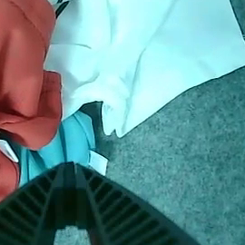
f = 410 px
Q: distance from camera to pixel x=169, y=207 in inches? Leave out the unit.
A: 10.5
Q: Estimate how far from the lens the teal shirt near x=61, y=149 is. I need it in inches. Leave out the unit.
A: 9.4
Q: What's the depth to pixel x=239, y=137 in inches? Leave out the unit.
A: 10.3
Q: How far back from the lens is pixel x=132, y=120 in inches? Leave out the unit.
A: 9.8
Q: depth of pixel x=187, y=16
I need it in inches. Leave out the unit.
A: 9.7
Q: what is distance of pixel x=82, y=149 to the camera
I need it in inches. Leave out the unit.
A: 9.5
